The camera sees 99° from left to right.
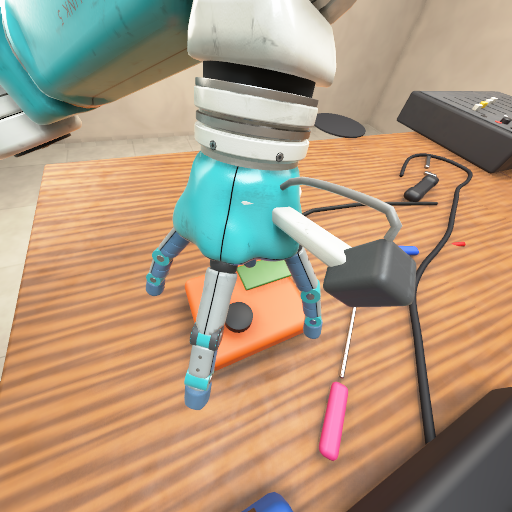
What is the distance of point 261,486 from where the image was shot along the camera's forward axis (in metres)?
0.312

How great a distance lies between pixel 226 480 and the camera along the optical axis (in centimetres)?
31.2

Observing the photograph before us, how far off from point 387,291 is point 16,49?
0.262 m

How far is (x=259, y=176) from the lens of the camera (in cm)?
10.1

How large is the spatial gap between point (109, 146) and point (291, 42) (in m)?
2.727

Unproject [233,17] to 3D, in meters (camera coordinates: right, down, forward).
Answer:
(-0.007, -0.077, 0.071)

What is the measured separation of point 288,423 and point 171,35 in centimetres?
46.8

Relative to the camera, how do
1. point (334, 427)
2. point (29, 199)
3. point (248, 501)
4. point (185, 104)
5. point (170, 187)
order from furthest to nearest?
point (185, 104) > point (29, 199) > point (170, 187) > point (334, 427) > point (248, 501)

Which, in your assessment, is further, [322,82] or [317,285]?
[317,285]

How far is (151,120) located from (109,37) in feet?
8.757

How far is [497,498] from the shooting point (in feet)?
0.874

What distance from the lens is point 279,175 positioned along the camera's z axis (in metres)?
0.106

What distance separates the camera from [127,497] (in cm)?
29.1

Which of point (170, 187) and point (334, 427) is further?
point (170, 187)

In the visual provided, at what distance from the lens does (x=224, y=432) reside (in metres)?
0.344

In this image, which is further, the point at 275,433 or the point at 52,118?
the point at 275,433

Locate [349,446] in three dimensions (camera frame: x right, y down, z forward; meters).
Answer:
(0.150, 0.306, 0.352)

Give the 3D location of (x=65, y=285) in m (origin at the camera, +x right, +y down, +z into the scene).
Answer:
(-0.401, 0.062, 0.460)

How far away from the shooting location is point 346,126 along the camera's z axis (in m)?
1.170

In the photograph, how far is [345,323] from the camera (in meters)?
0.483

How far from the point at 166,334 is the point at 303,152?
424 mm

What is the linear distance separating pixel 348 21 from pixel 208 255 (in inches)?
134.10

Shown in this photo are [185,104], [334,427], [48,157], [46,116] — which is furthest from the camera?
[185,104]
